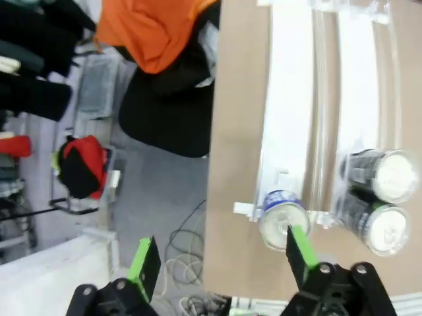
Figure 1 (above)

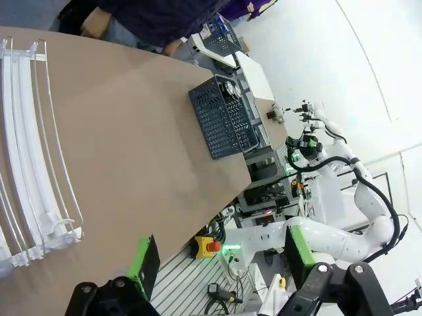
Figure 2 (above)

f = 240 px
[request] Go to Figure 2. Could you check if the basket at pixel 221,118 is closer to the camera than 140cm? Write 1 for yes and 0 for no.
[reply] 1
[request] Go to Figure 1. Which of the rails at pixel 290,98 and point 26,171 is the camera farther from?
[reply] Point 26,171.
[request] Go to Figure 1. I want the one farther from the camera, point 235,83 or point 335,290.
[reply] Point 235,83.
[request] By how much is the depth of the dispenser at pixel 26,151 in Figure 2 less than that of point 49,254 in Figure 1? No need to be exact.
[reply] 82cm.
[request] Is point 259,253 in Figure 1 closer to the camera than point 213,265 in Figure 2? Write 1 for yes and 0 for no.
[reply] 1
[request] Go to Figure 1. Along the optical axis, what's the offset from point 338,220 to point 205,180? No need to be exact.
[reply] 101cm.
